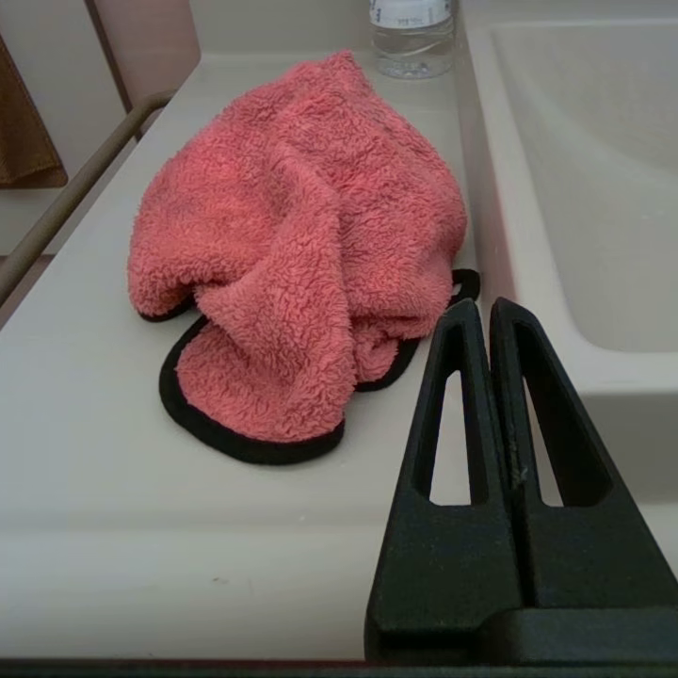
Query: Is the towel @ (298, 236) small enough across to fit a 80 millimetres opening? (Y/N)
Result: N
